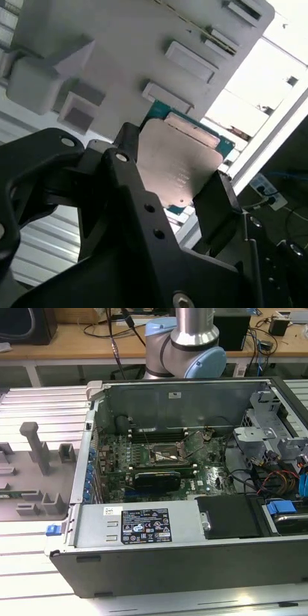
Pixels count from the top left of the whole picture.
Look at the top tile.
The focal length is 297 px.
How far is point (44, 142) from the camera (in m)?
0.098
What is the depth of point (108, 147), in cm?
12.5
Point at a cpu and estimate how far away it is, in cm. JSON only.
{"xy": [181, 165], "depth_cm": 14.9}
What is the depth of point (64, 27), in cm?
29.7
